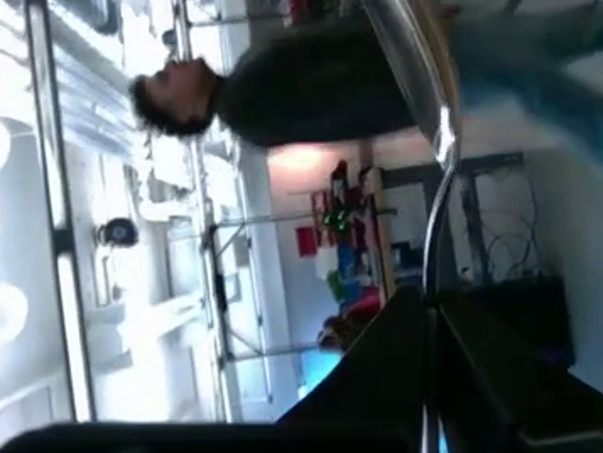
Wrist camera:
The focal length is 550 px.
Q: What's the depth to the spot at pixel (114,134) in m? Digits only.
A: 4.48
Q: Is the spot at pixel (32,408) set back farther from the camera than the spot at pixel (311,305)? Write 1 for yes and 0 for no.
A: 0
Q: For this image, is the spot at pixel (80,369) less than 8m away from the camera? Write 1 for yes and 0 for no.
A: 1
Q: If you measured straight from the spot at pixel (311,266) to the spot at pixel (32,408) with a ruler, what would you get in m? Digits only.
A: 2.04
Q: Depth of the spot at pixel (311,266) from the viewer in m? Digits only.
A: 4.35
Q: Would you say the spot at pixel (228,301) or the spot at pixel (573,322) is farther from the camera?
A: spot at pixel (228,301)
